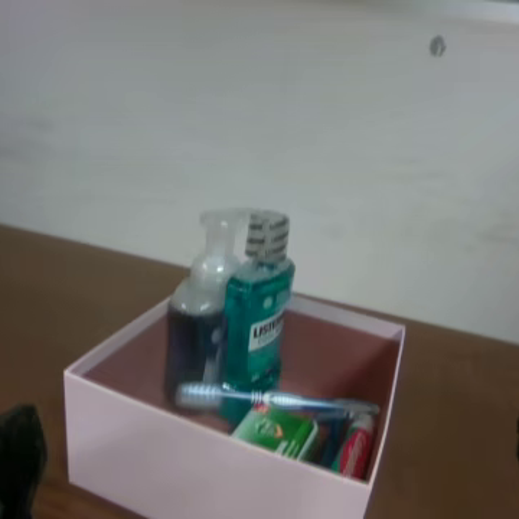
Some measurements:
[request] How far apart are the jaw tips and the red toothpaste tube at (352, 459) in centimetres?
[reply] 28.8
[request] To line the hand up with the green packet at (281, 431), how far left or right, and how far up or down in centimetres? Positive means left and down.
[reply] [-0.8, 19.7]
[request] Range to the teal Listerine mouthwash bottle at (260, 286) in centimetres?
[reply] 35.4
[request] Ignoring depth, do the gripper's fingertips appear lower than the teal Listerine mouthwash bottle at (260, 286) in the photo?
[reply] yes
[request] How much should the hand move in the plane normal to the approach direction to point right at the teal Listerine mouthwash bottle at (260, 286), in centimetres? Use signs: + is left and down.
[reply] [0.9, 9.5]
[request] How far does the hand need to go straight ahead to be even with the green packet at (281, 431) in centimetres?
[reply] 19.7
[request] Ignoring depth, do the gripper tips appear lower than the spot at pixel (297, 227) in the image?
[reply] yes
